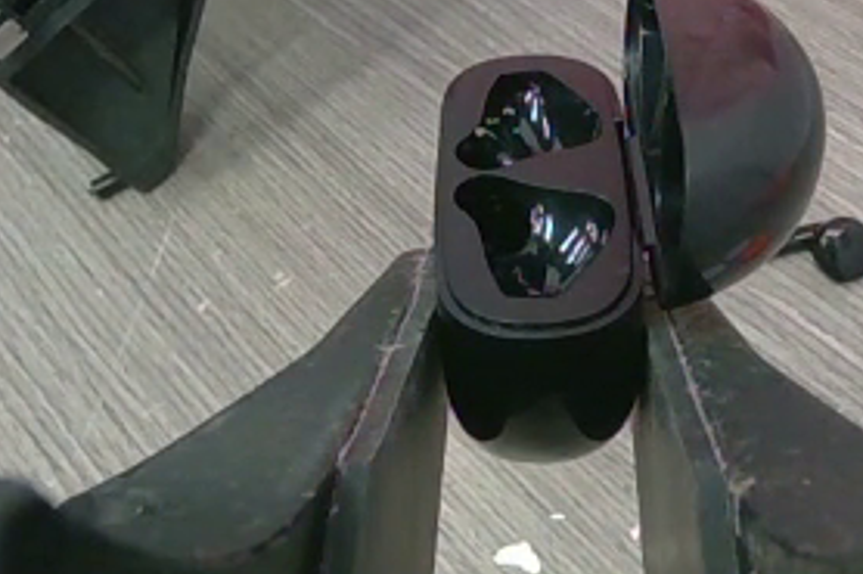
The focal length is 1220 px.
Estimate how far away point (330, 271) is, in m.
0.335
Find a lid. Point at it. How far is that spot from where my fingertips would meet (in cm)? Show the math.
Where the fingertips would meet: at (539, 284), depth ~ 14.9 cm
Lid: at (724, 119), depth ~ 11.3 cm
Forward = object depth - fingertip depth = 11.3 - 14.9 = -3.6 cm
Right of the fingertips ~ 1.8 cm
Down from the fingertips ~ -2.0 cm
Distance = sqrt(forward**2 + right**2 + down**2) = sqrt((-3.6)**2 + 1.8**2 + (-2.0)**2) = 4.5 cm
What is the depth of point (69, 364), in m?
0.329
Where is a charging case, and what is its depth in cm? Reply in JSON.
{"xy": [538, 249], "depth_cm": 12.2}
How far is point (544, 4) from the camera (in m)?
0.387
